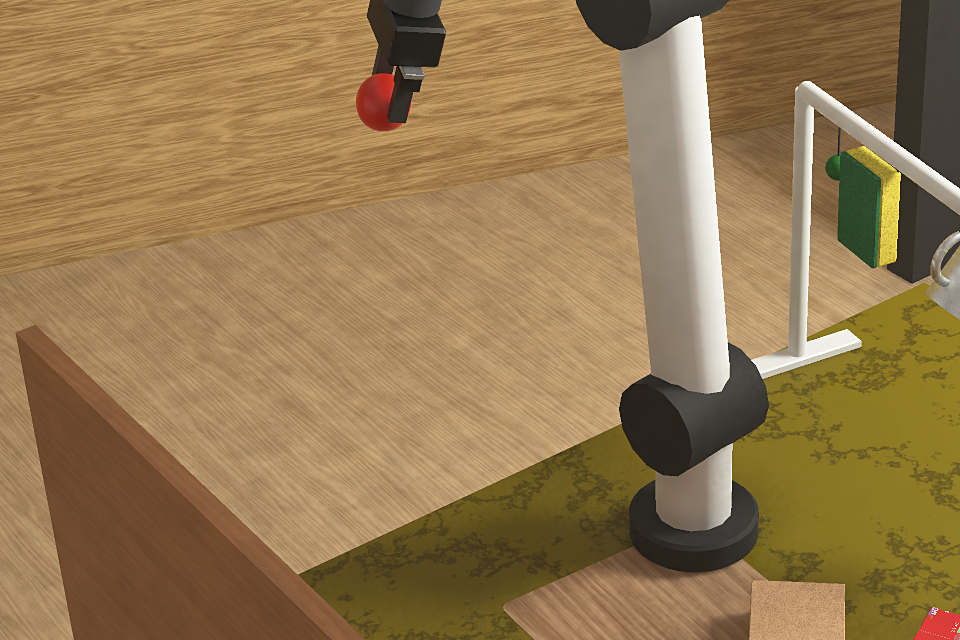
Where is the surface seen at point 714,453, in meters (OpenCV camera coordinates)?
(0.239, 0.136, 2.329)

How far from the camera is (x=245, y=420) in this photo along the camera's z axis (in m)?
3.965

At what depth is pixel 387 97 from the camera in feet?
8.252

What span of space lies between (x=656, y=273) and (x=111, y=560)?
0.593 meters

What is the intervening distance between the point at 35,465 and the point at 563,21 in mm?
1385

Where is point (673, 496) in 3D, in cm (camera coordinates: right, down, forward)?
(20.0, 18.2, 236.2)

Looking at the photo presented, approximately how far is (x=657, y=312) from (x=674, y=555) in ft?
0.897

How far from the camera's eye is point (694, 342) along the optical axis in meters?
2.261

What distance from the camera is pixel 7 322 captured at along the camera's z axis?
4273 mm

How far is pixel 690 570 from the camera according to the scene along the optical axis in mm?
2369

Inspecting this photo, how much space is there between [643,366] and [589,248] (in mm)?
420

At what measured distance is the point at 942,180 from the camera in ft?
7.545

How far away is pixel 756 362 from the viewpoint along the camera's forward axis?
8.777 feet

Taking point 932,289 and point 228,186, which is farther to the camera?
point 228,186

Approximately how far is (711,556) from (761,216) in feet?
7.125

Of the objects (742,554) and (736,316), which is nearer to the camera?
(742,554)

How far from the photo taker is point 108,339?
420.6 cm

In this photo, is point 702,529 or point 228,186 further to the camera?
point 228,186

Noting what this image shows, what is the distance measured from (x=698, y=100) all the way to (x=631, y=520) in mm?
488

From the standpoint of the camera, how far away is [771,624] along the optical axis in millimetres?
2236

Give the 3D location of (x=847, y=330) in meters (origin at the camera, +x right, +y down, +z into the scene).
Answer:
(0.437, 0.013, 2.723)

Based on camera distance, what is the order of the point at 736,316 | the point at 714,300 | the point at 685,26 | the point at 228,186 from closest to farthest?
the point at 685,26 < the point at 714,300 < the point at 736,316 < the point at 228,186

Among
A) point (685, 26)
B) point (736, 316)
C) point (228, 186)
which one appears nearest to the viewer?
point (685, 26)
